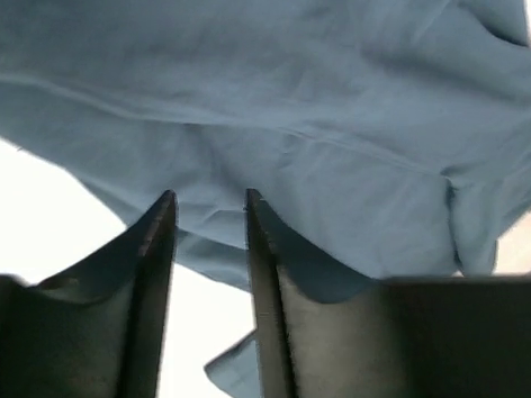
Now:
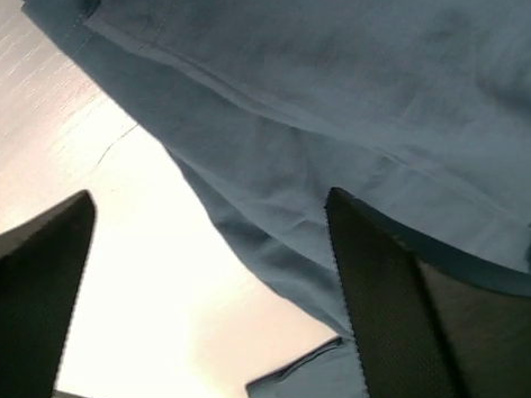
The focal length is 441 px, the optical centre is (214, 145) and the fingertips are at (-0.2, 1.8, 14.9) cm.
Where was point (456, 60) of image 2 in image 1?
[338, 34]
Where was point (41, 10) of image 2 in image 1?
out of view
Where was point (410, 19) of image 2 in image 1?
[283, 1]
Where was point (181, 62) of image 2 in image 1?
[42, 81]
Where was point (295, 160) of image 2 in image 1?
[196, 154]
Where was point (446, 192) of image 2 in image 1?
[358, 157]
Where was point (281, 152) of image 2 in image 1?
[179, 149]
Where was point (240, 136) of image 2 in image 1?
[130, 142]
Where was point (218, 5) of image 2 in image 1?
[69, 16]
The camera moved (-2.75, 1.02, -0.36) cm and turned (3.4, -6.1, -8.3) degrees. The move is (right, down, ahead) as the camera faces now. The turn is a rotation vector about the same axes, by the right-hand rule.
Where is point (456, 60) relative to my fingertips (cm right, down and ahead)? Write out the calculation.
Same point in image 1: (338, 34)
Lens distortion: small
Corrected for the turn = (338, 34) rotated by (-3.4, 6.1, 8.3) degrees = (402, 81)
Disparity in x = 402 - 456 = -54 px
Pixels from centre = 402 - 214 = 188 px
Depth = (focal length × move right - pixels from centre × move ahead) / disparity = (441 × (-2.75) - 188 × (-0.36)) / (-54) = (-1212.75 - (-67.68)) / (-54) = -1145.07 / (-54) = 21.2 cm
Right of the camera = (x - centre x) × depth / focal length = (456 - 214) × 21.2 / 441 = 11.6 cm
Down from the camera = (y - centre y) × depth / focal length = (60 - 145) × 21.2 / 441 = -4.1 cm
From the fingertips = (right, down, depth) - fingertips = (11.6, -4.1, 21.2) - (-0.2, 1.8, 14.9) = (11.8, -5.9, 6.3) cm
If I closed now, would that point be between the fingertips? no
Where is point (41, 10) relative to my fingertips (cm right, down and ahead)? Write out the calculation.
Same point in image 1: out of view, so can't triangulate
Depth ≈ 14.3 cm
Right of the camera = (x - centre x) × depth / focal length = (41 - 214) × 14.3 / 441 = -5.6 cm
Down from the camera = (y - centre y) × depth / focal length = (10 - 145) × 14.3 / 441 = -4.4 cm
From the fingertips = (right, down, depth) - fingertips = (-5.6, -4.4, 14.3) - (-0.2, 1.8, 14.9) = (-5.4, -6.2, -0.6) cm
If I closed now, would that point be between the fingertips? no
